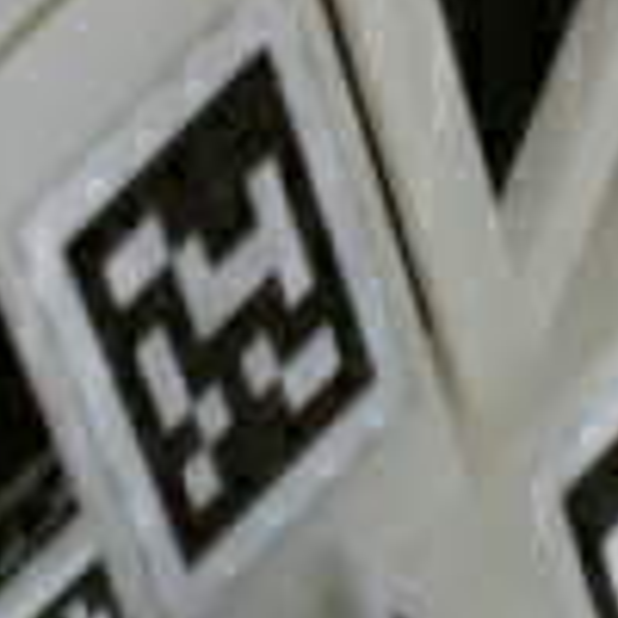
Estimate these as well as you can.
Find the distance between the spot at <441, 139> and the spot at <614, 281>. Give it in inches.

0.8 inches

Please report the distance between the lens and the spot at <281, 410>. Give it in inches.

3.4 inches

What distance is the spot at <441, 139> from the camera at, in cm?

9.2 centimetres

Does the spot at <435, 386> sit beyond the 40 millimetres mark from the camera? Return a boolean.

true

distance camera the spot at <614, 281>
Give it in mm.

96 millimetres

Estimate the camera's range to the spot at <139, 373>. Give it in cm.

8.6 centimetres

